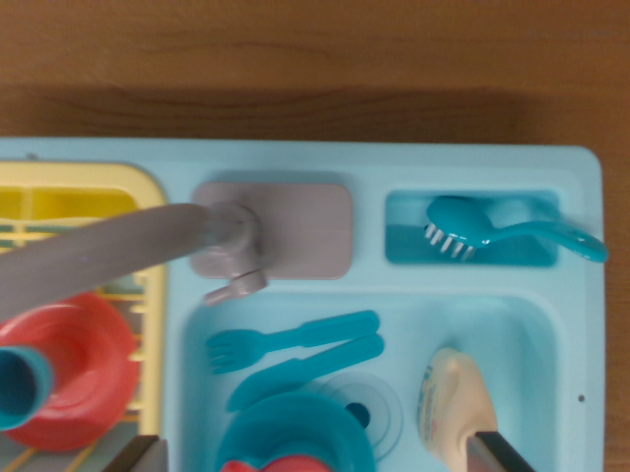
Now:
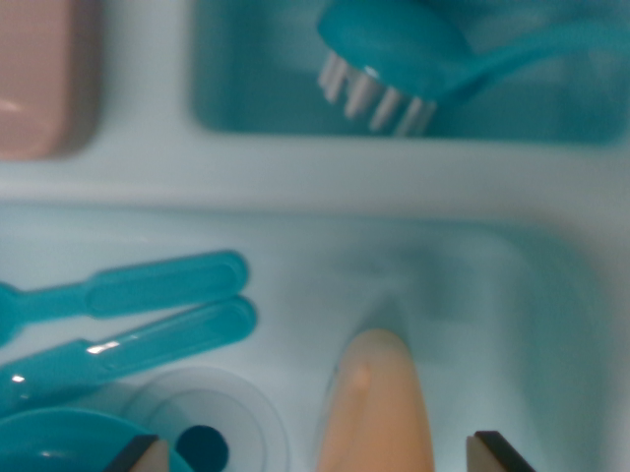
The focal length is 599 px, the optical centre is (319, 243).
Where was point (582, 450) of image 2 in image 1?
[549, 392]
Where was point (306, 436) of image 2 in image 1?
[411, 405]
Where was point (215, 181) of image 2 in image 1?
[395, 283]
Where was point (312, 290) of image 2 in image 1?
[412, 329]
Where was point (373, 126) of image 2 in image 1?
[452, 256]
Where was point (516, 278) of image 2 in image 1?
[514, 320]
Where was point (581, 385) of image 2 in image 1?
[546, 365]
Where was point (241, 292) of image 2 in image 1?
[376, 331]
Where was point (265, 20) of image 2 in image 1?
[396, 206]
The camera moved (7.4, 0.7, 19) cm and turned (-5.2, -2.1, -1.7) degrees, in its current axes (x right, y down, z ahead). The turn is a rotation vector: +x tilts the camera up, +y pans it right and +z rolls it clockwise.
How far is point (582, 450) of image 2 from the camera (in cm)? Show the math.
Same point in image 1: (549, 392)
Lens distortion: small
Without the rotation = (549, 392) rotated by (5.2, 2.1, 1.7) degrees = (566, 344)
Disparity in y = 344 - 450 = -106 px
Pixels from centre = 344 - 243 = 101 px
Depth = (focal length · move down - pixels from centre · move ahead) / disparity = (599 · 0.7 - 101 · 19) / (-106) = (419.3 - 1919) / (-106) = -1499.7 / (-106) = 14.1 cm
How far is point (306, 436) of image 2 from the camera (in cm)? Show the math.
Same point in image 1: (411, 405)
Lens distortion: small
Without the rotation = (411, 405) rotated by (5.2, 2.1, 1.7) degrees = (428, 352)
Disparity in x = 428 - 306 = 122 px
Pixels from centre = 428 - 319 = 109 px
Depth = (focal length · move right - pixels from centre · move ahead) / disparity = (599 · 7.4 - 109 · 19) / 122 = (4432.6 - 2071) / 122 = 2361.6 / 122 = 19.4 cm
